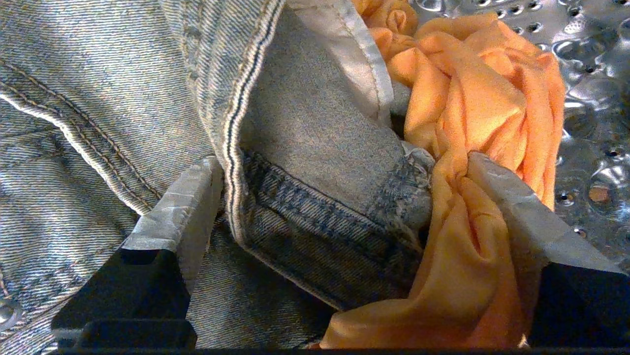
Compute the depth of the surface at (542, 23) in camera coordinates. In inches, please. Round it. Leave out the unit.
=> 8
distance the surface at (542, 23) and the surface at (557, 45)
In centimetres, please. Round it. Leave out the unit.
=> 2
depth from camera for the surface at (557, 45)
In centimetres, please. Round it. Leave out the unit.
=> 20
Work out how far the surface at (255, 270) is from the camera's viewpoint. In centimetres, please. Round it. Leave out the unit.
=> 12
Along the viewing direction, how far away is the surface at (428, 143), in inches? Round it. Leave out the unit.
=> 5
